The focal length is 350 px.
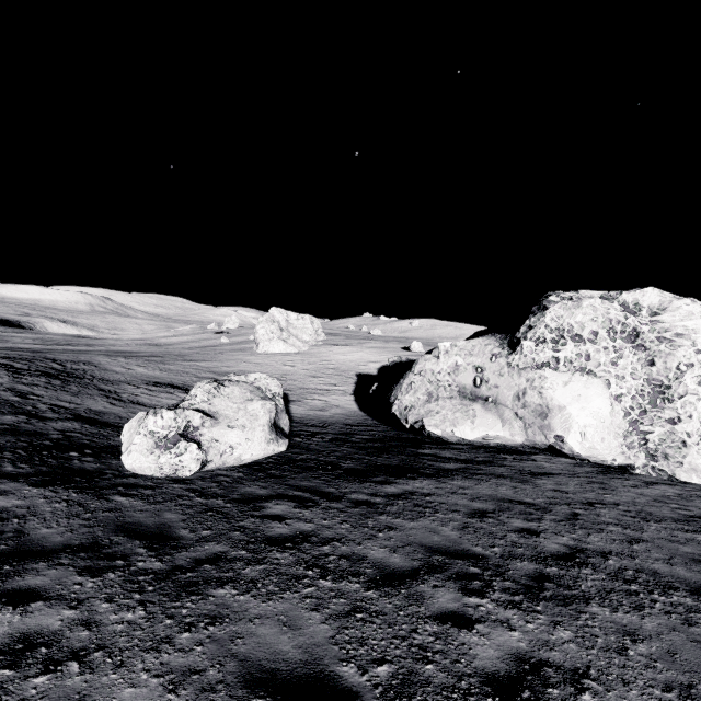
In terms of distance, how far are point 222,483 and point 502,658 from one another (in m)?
7.31

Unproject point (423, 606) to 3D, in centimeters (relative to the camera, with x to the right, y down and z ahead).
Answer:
(109, 383, 525)

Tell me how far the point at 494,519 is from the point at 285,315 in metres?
63.4

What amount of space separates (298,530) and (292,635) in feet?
9.23

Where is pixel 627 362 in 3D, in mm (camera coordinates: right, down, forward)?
(10356, 431, 13125)

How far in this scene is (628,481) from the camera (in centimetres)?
1283

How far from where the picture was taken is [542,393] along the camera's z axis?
1402cm

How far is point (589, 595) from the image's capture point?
5945 millimetres

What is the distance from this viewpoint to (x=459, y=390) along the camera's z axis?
17453mm

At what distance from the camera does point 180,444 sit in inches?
364

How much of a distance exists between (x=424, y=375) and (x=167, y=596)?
15919 millimetres

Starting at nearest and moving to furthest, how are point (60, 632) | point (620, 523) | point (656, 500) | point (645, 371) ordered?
point (60, 632), point (620, 523), point (656, 500), point (645, 371)

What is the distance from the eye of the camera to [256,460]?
39.0 feet

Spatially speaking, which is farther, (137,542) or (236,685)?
(137,542)

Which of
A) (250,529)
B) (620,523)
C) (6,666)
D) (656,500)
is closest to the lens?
(6,666)

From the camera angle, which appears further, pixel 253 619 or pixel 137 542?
pixel 137 542

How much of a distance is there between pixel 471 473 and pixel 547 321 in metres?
7.21

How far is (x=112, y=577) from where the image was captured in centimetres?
509

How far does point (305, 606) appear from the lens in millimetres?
4965

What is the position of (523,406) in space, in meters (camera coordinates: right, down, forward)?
(7.23, 2.36, 14.69)

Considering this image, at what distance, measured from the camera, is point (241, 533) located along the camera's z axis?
6820 mm

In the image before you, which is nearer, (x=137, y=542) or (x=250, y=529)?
(x=137, y=542)

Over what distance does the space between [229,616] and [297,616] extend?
889 mm
